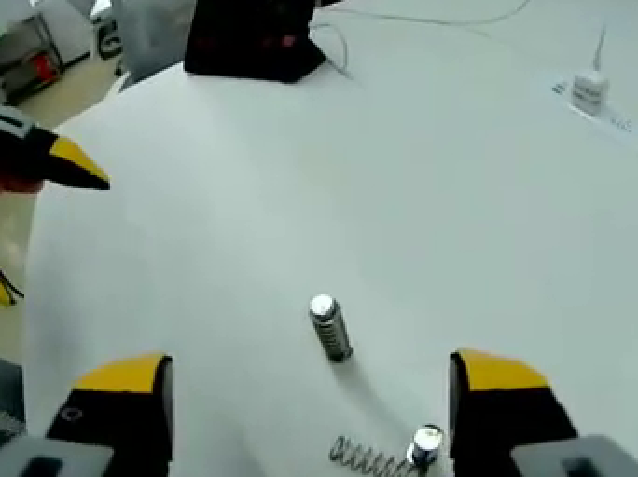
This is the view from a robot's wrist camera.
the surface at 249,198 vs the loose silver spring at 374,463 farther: The surface at 249,198
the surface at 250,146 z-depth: 15 inches
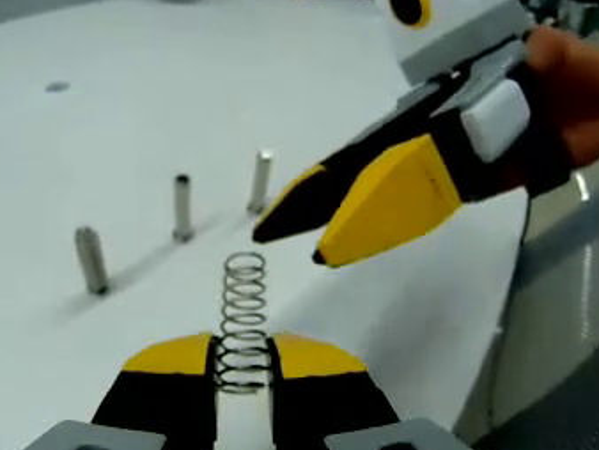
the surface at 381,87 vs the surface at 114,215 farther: The surface at 381,87
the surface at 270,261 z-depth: 11 inches
